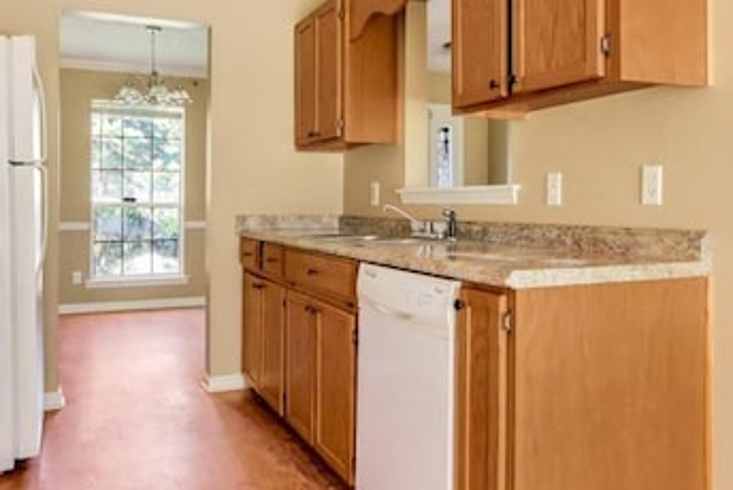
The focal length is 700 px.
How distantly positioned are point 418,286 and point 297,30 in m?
2.58

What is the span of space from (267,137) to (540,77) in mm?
2417

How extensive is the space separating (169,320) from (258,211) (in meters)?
2.89

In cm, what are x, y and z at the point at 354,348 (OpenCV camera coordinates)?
(-4, 35, 233)

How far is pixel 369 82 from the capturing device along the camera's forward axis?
345 cm

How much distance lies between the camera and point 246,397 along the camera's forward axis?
3879 millimetres

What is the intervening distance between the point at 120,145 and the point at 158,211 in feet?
2.50

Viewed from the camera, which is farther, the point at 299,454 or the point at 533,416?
the point at 299,454

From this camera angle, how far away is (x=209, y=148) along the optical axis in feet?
13.1

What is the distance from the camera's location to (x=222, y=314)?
4.02m

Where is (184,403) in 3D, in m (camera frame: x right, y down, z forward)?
(-0.97, 0.85, 3.75)

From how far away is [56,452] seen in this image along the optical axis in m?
3.00

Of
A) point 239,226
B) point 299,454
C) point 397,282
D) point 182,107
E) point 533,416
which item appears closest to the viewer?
point 533,416

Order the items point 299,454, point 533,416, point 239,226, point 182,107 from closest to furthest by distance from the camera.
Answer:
point 533,416 < point 299,454 < point 239,226 < point 182,107

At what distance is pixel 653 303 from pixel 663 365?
16 cm

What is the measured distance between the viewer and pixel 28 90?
2.71 meters

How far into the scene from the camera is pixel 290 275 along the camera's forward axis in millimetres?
3023

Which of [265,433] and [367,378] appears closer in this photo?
[367,378]

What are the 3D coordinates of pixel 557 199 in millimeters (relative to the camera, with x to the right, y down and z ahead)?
(629, -150, 2283)

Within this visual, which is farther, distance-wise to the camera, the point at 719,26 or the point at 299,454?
the point at 299,454

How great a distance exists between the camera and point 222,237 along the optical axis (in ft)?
13.0

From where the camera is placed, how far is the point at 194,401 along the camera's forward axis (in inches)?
149

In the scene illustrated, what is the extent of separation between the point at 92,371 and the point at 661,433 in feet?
12.3
